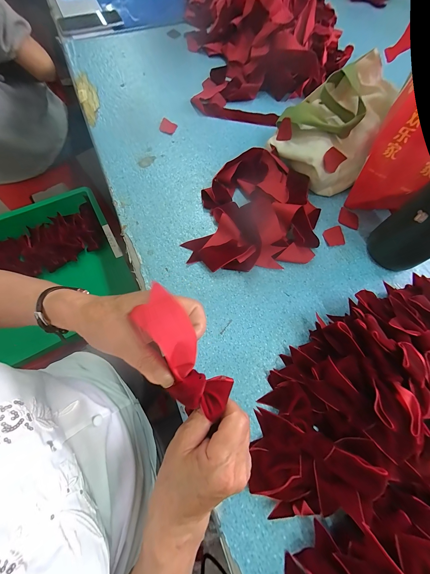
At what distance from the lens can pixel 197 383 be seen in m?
0.193

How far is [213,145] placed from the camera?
17.89 inches

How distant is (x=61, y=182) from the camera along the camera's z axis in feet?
2.700

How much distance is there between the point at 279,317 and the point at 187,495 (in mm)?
222

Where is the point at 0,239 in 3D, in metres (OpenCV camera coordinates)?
(-0.559, -0.124, 0.589)

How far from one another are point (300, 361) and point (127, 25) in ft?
3.062

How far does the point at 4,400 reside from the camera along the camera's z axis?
0.587ft

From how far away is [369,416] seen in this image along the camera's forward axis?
0.781 ft

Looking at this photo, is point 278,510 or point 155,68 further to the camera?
point 155,68

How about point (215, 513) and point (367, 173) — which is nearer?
point (215, 513)

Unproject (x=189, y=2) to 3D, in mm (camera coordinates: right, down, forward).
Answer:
(-74, -822, 653)

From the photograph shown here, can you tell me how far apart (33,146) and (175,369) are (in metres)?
0.813

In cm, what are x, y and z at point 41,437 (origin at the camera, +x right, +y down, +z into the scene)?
(-14.3, 12.4, 18.7)

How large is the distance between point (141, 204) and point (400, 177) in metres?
0.396

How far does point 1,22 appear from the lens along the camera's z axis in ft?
1.491

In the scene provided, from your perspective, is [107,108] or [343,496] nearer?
[343,496]

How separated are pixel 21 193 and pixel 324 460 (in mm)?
1098

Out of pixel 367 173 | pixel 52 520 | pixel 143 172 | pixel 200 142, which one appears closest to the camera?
pixel 52 520

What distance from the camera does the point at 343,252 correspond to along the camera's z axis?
37.1cm

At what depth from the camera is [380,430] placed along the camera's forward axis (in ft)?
0.772

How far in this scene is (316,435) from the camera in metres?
0.245

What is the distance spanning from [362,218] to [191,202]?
30.4 cm

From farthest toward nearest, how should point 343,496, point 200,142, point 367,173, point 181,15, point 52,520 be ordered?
1. point 181,15
2. point 200,142
3. point 367,173
4. point 343,496
5. point 52,520
